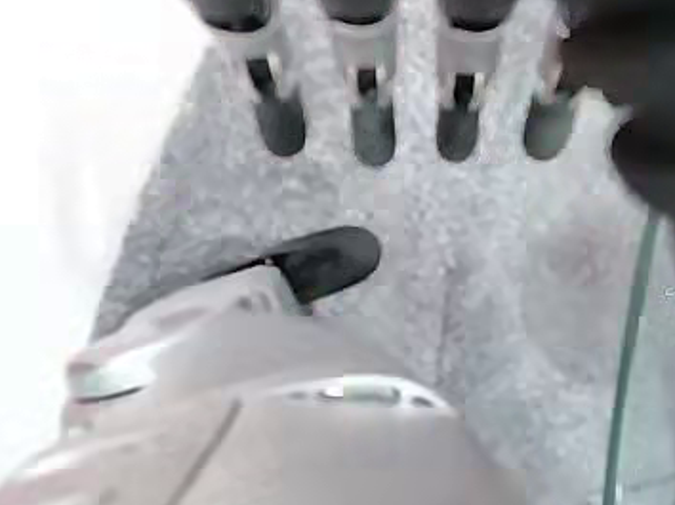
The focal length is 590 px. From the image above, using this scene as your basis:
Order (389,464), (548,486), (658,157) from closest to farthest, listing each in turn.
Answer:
1. (658,157)
2. (389,464)
3. (548,486)

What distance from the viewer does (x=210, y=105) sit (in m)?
0.679

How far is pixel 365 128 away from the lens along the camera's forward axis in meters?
0.169

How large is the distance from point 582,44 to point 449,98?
0.334 feet

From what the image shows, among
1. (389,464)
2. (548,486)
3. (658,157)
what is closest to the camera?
(658,157)

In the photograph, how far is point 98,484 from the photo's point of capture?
0.539ft

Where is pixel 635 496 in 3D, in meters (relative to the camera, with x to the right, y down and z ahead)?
(0.340, 0.280, 0.628)

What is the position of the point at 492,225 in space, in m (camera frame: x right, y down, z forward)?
(0.178, -0.030, 0.664)

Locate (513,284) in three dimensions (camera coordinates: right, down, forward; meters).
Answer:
(0.203, 0.037, 0.662)

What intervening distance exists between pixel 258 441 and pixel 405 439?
4.4 cm

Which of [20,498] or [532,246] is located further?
[532,246]

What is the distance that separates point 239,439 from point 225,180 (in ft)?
1.724

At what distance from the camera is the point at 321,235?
654 mm

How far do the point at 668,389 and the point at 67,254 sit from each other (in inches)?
26.76

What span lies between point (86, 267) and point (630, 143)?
694 millimetres

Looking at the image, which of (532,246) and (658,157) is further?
(532,246)

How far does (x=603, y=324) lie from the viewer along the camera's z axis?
658 mm

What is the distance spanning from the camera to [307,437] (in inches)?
6.88

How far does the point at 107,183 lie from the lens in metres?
0.681

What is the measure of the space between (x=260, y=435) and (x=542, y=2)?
650 mm

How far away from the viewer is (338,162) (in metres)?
0.673

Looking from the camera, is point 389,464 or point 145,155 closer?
point 389,464

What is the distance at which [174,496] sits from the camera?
6.11 inches
